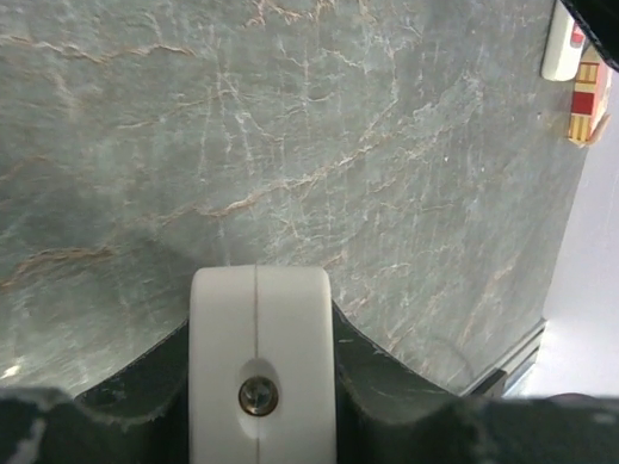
Query: How far off is the point at [0, 111] from whoever took this picture (millimetres)?
Result: 115 millimetres
Query: Determine the distance from the point at [0, 111] to the point at [183, 278]. I need it in millimetres.
Result: 80 millimetres
Query: What's the depth to the point at [580, 267] (millimetres)?
Result: 743 millimetres
